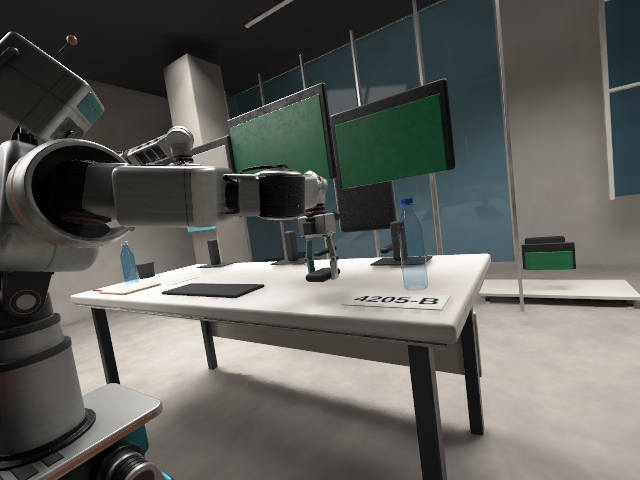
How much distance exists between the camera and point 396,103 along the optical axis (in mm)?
1207

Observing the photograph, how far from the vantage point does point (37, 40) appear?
3.540 metres

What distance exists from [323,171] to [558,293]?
2.285m

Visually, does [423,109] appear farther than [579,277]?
No

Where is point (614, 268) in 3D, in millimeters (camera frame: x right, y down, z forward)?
(3045, 295, 3293)

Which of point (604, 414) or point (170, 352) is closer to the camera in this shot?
point (604, 414)

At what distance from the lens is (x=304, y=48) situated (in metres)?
4.502

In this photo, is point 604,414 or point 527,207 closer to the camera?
point 604,414

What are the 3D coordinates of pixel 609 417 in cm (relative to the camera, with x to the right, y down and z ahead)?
(118.9, 72.9, 130.8)

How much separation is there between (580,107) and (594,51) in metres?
0.524

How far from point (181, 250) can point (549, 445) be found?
549.2cm

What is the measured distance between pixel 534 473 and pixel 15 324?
62.46 inches

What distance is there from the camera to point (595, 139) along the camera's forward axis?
326.4cm

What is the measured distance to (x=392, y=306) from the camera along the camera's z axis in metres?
0.778

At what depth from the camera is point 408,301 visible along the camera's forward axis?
79.9 centimetres

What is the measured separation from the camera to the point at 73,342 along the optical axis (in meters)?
3.316

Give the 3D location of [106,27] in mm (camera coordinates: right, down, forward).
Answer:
(-2335, -2324, 3482)

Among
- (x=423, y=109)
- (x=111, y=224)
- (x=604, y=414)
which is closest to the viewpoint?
(x=423, y=109)

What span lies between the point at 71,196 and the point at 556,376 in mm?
2108

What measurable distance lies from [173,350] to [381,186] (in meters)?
2.197

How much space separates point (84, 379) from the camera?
2374 millimetres

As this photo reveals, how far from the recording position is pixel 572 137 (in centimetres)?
335.9

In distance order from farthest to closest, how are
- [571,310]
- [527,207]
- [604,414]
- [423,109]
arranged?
[527,207] > [571,310] > [604,414] > [423,109]
